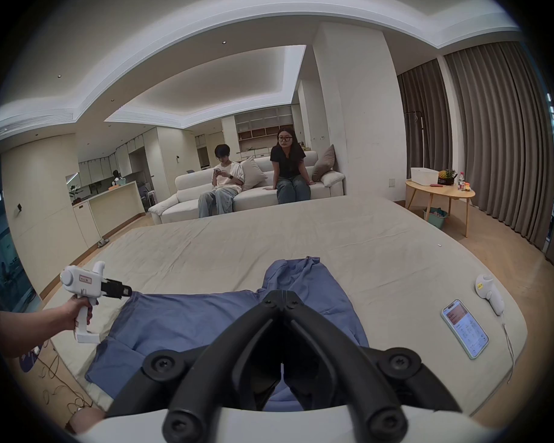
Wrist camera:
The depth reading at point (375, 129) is 1.47 metres.
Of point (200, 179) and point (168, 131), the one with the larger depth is point (168, 131).
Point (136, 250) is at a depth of 0.75 metres.
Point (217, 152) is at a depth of 2.05 metres.
